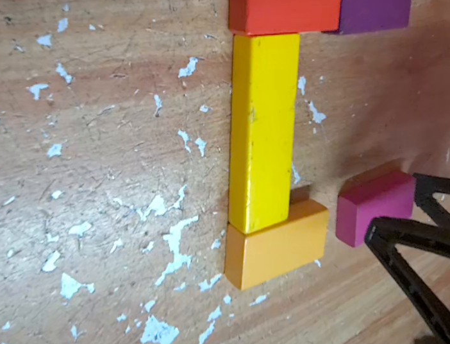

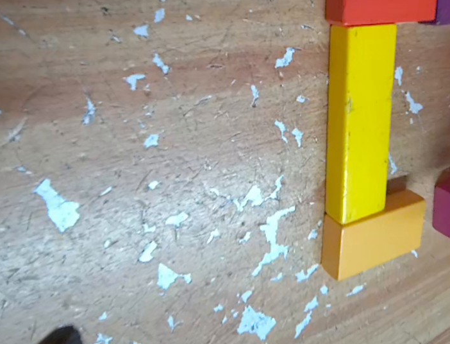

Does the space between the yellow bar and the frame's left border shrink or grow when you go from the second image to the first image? shrink
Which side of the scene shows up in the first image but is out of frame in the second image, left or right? right
